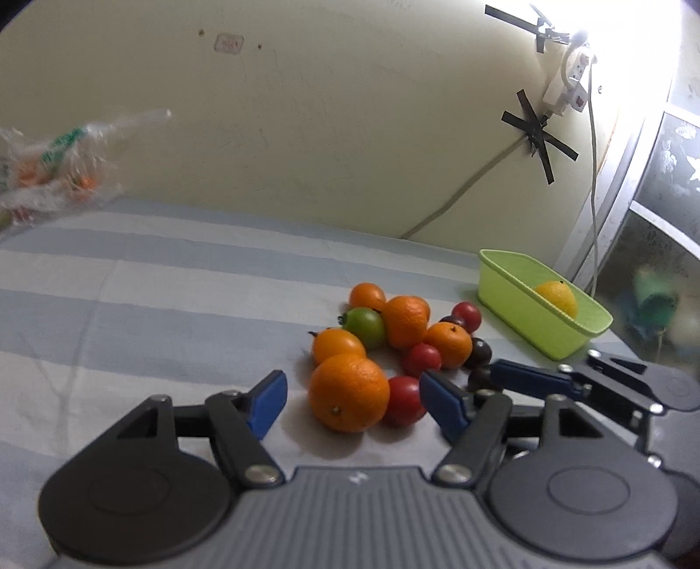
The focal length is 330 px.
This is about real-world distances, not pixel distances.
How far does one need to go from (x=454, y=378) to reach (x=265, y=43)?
40.9 cm

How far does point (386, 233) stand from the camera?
0.496m

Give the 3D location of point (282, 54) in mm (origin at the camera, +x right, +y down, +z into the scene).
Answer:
(-91, -296, 298)

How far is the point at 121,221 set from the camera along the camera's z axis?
274 millimetres

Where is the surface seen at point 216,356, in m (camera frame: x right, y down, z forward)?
(-0.085, 0.032, 0.180)

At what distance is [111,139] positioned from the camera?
271 mm

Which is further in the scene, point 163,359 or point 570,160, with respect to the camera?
point 570,160

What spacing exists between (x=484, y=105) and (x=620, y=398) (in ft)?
1.486

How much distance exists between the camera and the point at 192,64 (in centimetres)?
27.0

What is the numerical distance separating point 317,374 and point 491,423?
9.8cm

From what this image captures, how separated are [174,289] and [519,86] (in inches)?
21.85

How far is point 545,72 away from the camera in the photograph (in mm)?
385

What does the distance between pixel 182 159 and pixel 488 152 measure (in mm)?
451

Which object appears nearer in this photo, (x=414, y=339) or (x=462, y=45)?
(x=414, y=339)

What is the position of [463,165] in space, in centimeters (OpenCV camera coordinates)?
(16.4, -21.5, 46.1)

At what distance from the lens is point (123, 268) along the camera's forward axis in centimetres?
21.3

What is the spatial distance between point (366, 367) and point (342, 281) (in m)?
0.157

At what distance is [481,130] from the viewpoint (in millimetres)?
432

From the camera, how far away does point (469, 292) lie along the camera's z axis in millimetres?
387

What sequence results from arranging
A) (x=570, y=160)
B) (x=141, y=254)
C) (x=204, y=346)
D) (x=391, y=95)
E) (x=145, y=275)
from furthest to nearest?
(x=570, y=160) → (x=391, y=95) → (x=141, y=254) → (x=145, y=275) → (x=204, y=346)

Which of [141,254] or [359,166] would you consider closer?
[141,254]

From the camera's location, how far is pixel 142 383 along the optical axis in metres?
0.143

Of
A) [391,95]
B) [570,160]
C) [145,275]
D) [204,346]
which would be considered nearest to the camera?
[204,346]
